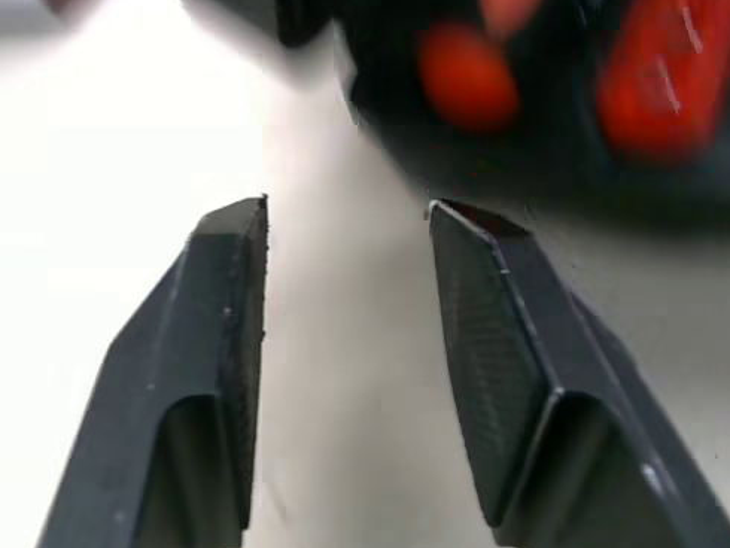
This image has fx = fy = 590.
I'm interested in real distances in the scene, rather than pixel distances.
How far do you reckon the spot at 514,265 is from the spot at 523,410?

1.7 cm

What's the depth to the spot at 514,265?
a. 28.9 cm
b. 7.1 cm
c. 58.3 cm
d. 14.3 cm

b.

Depth reading at the spot at 610,125?
a. 7.6 cm
b. 11.0 cm

b.

Where along the depth axis is the spot at 614,160, counting from the camera?
a. 7.0 cm
b. 4.4 cm
c. 11.1 cm
d. 2.8 cm

c.

So how far away from us is the spot at 508,475 in this picture?
a. 3.5 cm
b. 6.7 cm
c. 1.9 cm
d. 1.0 cm

b.

what is distance of the spot at 505,402 to the camera
a. 4.6 cm
b. 6.8 cm

b.

Guess how far the spot at 523,410 is from the lens.
a. 6.3 cm
b. 13.9 cm
c. 2.9 cm

a.

How much distance separates the camera from the spot at 209,468?
a. 11.2 cm
b. 19.9 cm
c. 35.1 cm
d. 6.4 cm

d.

